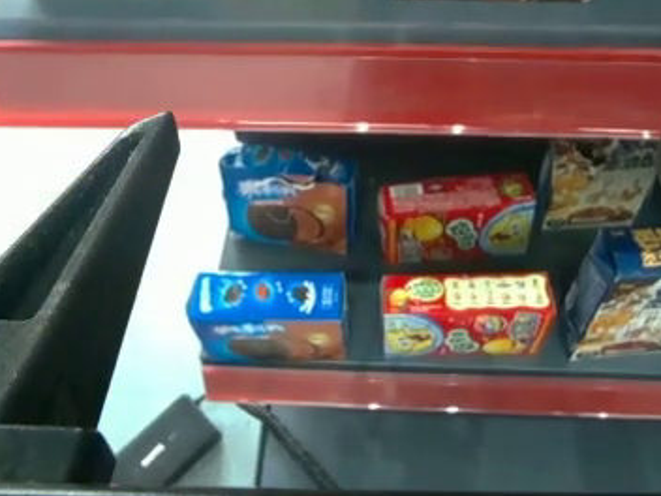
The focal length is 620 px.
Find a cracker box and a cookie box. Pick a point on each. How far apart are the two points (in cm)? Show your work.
Cracker box: at (453, 314), depth ~ 52.4 cm
Cookie box: at (265, 316), depth ~ 51.5 cm
Difference across the image ~ 15.9 cm
Depth difference = 52.4 - 51.5 = 0.9 cm
Distance = sqrt(difference across the image**2 + depth difference**2) = sqrt(15.9**2 + 0.9**2) = 15.9 cm
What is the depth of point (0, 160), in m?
1.431
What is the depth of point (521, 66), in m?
0.265
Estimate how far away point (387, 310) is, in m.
0.524
